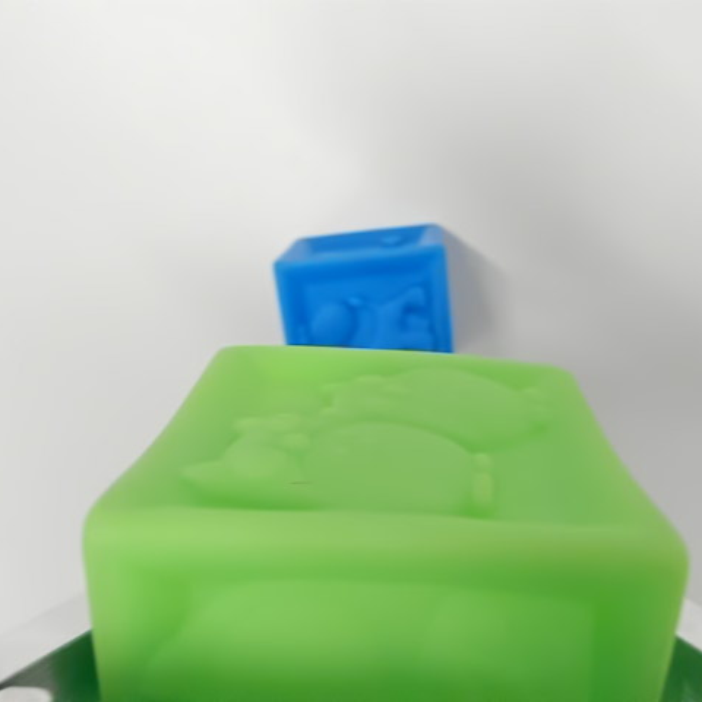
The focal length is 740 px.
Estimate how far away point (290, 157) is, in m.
0.273
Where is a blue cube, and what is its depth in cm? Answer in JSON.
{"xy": [357, 288], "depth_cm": 23.7}
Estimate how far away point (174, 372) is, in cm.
29.5
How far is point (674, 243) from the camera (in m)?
0.280
